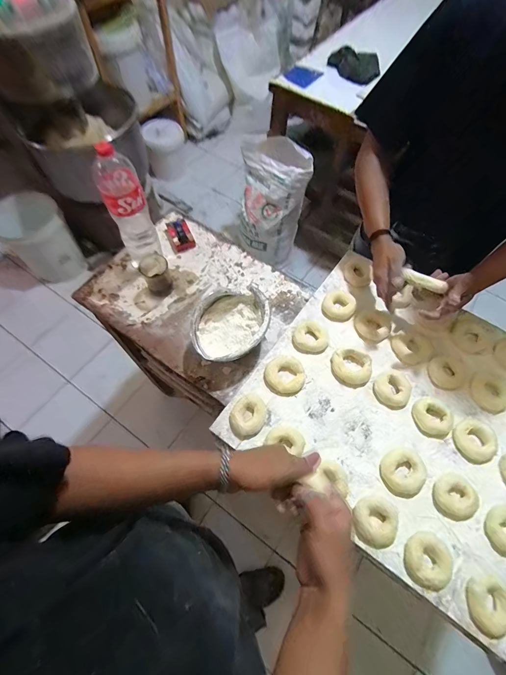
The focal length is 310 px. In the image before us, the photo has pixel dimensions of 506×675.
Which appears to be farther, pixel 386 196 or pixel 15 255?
pixel 15 255

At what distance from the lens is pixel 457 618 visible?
48.5cm

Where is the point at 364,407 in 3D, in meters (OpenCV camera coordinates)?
(0.227, 0.144, 0.630)

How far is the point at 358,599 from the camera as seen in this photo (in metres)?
1.277

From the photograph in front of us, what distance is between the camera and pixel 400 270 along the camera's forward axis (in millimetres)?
610

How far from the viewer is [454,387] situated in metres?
0.658

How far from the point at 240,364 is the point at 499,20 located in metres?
0.765

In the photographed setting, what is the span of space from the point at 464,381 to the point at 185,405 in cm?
114.9

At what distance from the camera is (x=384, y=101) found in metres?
0.644

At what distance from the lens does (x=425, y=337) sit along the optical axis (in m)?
0.699

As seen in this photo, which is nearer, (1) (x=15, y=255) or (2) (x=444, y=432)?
(2) (x=444, y=432)

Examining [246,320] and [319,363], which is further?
[246,320]

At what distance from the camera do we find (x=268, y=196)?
151.3 centimetres

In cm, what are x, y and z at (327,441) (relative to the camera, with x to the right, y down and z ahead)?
(14.5, 20.1, 59.9)

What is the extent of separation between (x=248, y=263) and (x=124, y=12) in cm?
207.1

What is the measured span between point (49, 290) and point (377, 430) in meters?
1.989

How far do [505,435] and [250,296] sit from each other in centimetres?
60.1

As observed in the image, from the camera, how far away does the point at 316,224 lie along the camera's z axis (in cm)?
185.7

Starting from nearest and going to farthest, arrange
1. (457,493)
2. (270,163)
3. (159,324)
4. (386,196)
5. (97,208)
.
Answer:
(457,493) < (386,196) < (159,324) < (270,163) < (97,208)

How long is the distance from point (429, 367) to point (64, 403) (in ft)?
5.535

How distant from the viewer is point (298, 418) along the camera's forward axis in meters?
0.615

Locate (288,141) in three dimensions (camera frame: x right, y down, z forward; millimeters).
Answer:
(173, -954, 1505)

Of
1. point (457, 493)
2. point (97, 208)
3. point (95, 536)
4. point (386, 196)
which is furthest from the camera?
point (97, 208)
